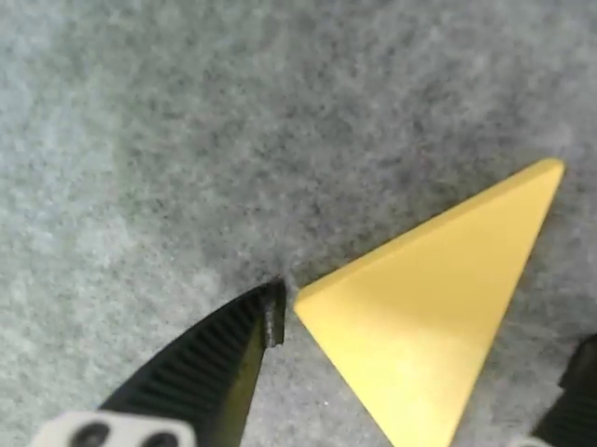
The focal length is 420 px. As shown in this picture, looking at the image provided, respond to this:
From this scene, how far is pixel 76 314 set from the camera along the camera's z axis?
13.4 cm

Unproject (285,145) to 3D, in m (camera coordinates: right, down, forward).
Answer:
(-0.002, -0.017, 0.101)

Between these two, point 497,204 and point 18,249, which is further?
point 18,249

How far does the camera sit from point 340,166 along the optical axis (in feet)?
0.331

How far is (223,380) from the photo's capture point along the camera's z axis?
0.088 m

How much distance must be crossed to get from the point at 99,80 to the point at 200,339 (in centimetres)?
6.6

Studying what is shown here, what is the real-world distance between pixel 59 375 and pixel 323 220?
11.1cm

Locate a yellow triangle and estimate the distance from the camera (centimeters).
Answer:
[438,308], 10.6 centimeters

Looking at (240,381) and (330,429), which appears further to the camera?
(330,429)

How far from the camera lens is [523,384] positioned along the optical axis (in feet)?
0.390

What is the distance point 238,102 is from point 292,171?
0.067 ft

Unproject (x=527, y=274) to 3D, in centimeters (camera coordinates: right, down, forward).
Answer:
(5.8, 1.4, 10.5)

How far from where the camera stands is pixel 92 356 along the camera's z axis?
14.0 cm

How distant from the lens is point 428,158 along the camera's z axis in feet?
0.318

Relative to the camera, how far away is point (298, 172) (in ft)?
0.338

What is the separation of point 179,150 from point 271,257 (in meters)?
0.037

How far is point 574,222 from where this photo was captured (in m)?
0.098
